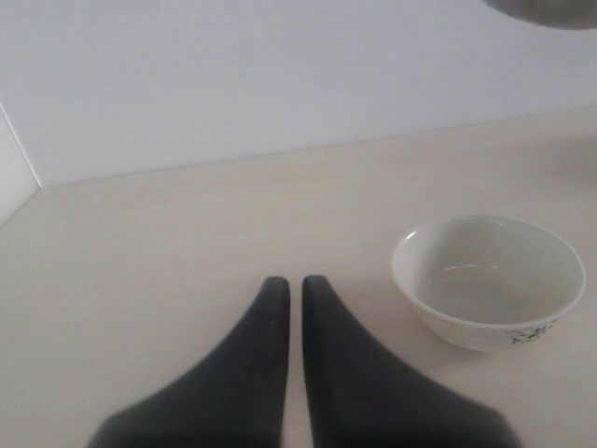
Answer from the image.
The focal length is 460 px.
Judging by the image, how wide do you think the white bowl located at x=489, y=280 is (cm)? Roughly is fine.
Probably around 12 centimetres.

